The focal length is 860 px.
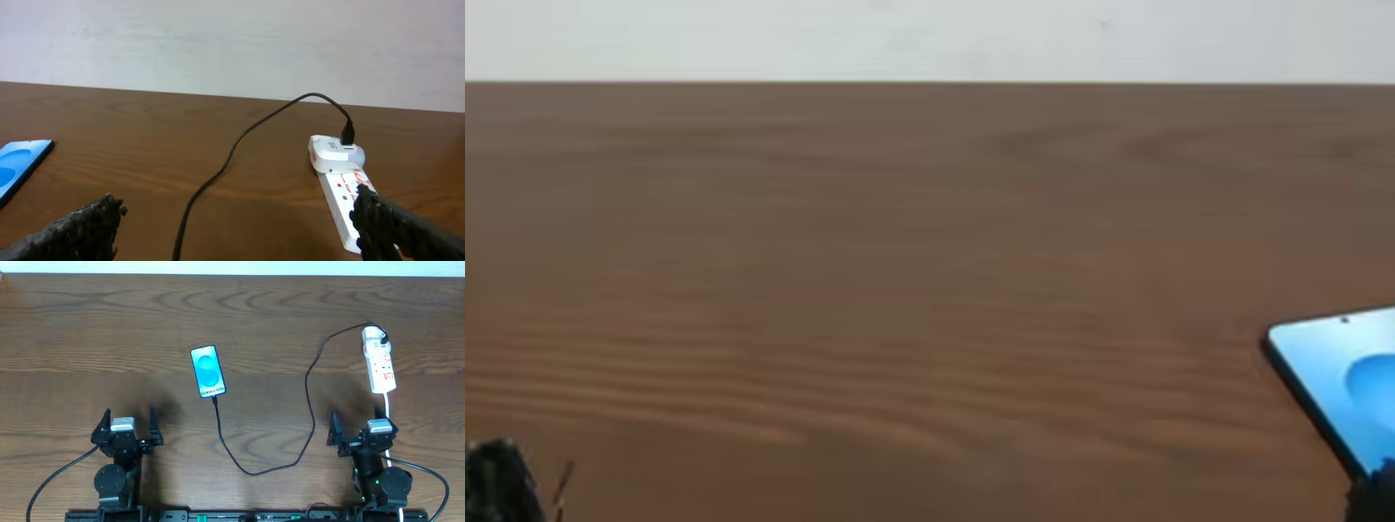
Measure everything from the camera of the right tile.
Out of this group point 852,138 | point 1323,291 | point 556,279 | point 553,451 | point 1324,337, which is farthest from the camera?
point 852,138

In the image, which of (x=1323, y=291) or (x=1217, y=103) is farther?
(x=1217, y=103)

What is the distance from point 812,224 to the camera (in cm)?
45.8

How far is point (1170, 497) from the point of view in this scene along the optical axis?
296mm

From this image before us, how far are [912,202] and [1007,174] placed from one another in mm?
61

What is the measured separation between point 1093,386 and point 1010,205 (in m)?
0.147

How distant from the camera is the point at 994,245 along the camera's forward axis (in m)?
0.432

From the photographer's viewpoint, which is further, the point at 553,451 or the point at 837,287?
the point at 837,287

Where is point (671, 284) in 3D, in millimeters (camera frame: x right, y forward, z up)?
(-126, 417, -11)

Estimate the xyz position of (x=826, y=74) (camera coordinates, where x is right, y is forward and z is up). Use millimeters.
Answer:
(-75, 618, 136)

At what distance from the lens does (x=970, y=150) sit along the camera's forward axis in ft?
1.707

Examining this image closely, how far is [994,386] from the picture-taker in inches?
13.60

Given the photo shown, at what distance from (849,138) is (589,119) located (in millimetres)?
189

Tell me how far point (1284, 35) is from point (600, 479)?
49.9 centimetres

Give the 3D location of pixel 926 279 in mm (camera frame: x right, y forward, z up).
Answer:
(-2, 411, -8)

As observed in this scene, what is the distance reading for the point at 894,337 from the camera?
1.233 feet

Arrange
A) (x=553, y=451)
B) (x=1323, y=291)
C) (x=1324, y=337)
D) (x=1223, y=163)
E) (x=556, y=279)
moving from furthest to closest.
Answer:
(x=1223, y=163), (x=556, y=279), (x=1323, y=291), (x=1324, y=337), (x=553, y=451)

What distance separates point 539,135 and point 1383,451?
521 millimetres

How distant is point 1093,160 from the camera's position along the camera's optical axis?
1.639 feet

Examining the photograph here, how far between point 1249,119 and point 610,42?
45.1 centimetres

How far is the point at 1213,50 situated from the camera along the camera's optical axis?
1.902ft

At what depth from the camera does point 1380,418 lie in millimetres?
310

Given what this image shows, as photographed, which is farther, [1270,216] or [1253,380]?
[1270,216]
